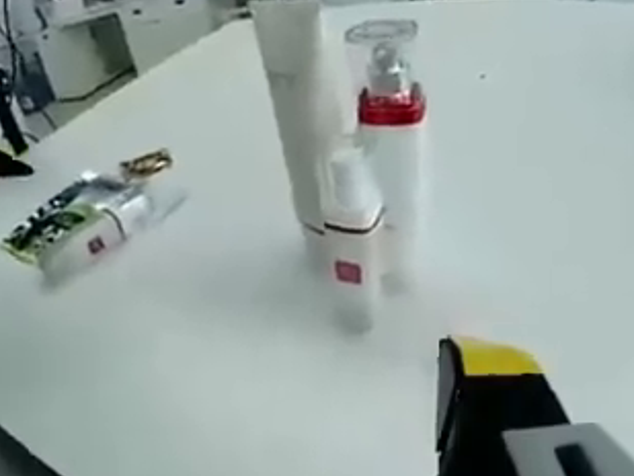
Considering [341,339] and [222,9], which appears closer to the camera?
[341,339]

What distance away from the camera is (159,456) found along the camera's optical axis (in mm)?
213

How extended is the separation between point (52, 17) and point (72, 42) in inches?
12.87

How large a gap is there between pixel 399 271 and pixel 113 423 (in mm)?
206

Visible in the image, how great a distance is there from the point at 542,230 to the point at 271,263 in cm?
21.8

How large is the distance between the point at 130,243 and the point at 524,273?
1.105ft

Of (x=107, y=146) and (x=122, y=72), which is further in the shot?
(x=122, y=72)

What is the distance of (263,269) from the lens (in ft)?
1.085

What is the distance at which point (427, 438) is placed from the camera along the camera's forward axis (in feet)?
0.689

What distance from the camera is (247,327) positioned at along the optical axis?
0.287 metres

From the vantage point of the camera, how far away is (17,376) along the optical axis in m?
0.255

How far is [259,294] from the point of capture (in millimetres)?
310

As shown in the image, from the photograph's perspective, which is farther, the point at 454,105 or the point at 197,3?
the point at 197,3

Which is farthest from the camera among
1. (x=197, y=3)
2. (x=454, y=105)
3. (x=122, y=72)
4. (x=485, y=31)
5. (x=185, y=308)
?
(x=122, y=72)

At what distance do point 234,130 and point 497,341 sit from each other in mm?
419

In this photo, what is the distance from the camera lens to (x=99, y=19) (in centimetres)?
305.2

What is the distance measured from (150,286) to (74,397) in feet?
0.372

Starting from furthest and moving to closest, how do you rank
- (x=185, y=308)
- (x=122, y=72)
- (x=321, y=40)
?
(x=122, y=72) > (x=185, y=308) > (x=321, y=40)

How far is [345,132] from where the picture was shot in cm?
25.2

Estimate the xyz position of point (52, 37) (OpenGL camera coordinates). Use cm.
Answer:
(-222.8, 171.3, -291.6)

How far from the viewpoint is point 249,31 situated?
1.022 metres

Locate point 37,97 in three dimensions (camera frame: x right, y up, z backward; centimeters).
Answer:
(-252.1, 125.5, -319.8)

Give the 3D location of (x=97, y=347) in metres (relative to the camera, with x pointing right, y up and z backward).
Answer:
(-0.152, -0.086, -0.278)
